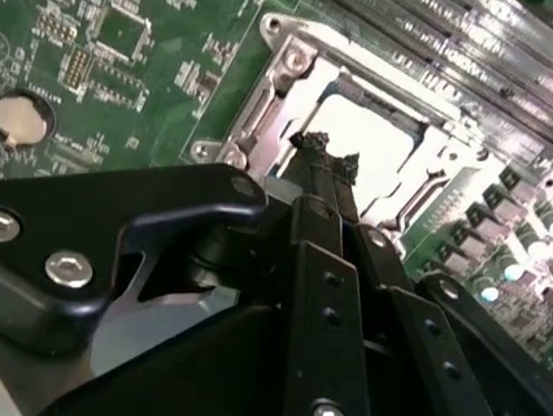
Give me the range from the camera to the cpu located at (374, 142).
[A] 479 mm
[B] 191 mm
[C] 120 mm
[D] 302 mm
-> [B]
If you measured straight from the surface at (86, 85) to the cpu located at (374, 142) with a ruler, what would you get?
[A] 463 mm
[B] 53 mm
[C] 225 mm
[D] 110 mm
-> [D]
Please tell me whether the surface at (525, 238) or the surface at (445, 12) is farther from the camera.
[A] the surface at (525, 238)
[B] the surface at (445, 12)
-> [A]
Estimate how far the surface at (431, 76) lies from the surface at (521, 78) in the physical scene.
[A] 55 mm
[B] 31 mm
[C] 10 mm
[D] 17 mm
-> [B]
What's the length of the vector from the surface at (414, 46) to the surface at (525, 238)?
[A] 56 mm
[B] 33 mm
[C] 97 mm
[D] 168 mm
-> [C]
